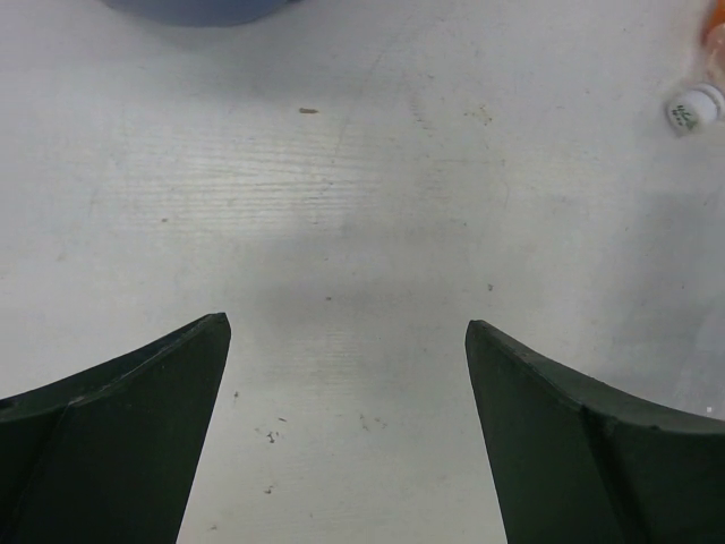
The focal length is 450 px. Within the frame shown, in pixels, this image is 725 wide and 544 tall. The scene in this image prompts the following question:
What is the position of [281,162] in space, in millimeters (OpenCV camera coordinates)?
(-54, -79, 307)

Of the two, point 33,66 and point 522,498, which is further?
point 33,66

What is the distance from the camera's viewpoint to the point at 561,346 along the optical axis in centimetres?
35.1

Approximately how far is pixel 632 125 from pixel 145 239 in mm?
367

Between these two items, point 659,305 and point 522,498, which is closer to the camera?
point 522,498

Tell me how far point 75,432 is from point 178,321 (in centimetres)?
25.3

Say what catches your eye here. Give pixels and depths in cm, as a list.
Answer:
- white cap (693, 108): 31.0 cm

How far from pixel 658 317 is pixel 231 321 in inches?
13.30

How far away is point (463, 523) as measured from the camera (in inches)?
14.21

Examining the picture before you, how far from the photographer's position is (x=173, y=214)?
0.993 feet

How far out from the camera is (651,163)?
0.342 metres

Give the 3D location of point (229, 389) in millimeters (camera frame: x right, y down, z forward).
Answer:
(-95, 81, 323)

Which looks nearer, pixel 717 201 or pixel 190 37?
pixel 190 37

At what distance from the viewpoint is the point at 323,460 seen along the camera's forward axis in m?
0.339

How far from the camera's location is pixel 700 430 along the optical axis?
0.061 metres

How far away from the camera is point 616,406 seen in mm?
78

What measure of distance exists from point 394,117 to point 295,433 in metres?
0.242

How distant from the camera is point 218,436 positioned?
12.84 inches
